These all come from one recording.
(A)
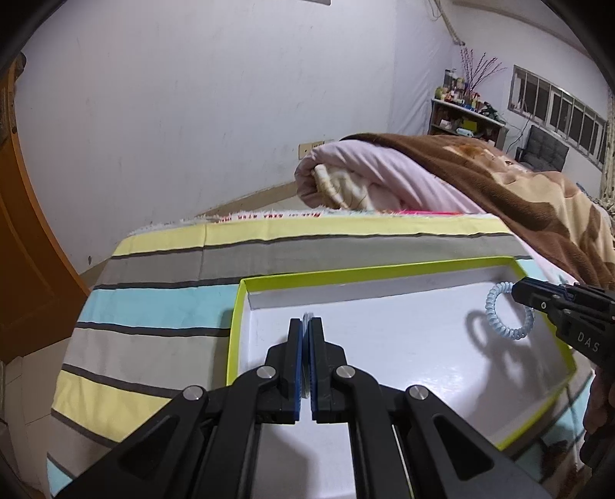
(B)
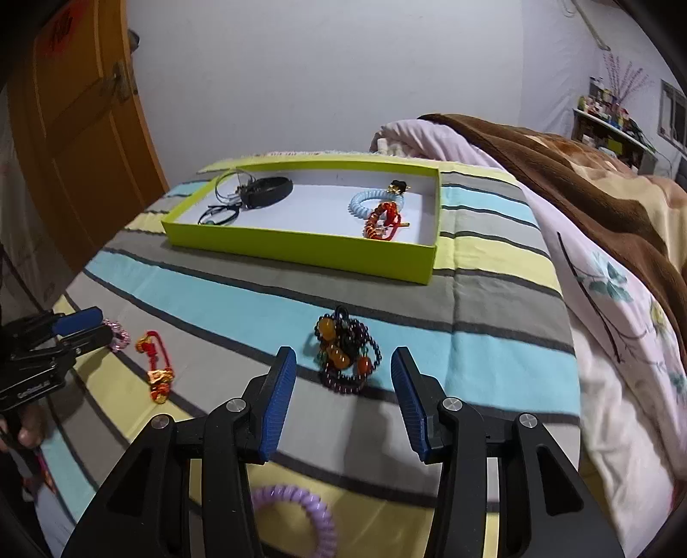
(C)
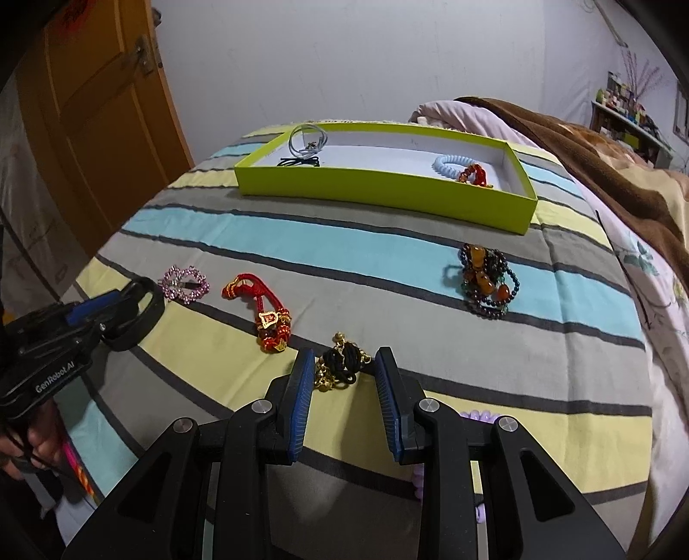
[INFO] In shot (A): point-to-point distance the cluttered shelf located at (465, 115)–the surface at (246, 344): 2541 millimeters
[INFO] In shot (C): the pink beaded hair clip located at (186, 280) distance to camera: 176 millimeters
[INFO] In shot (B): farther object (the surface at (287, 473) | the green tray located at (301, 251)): the green tray located at (301, 251)
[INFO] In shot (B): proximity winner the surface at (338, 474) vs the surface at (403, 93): the surface at (338, 474)
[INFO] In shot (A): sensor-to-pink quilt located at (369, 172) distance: 468 millimeters
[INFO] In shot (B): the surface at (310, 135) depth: 1140 millimeters
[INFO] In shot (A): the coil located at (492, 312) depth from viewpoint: 145 millimeters
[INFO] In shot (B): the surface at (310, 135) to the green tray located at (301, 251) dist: 1193 millimeters
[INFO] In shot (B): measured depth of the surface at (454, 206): 250 millimeters
